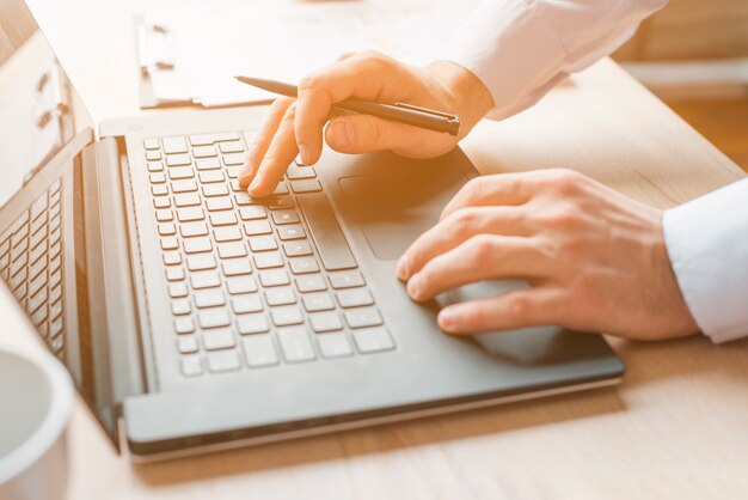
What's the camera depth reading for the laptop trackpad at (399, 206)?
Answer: Approximately 84.5 cm
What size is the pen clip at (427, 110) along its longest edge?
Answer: Approximately 4.7 cm
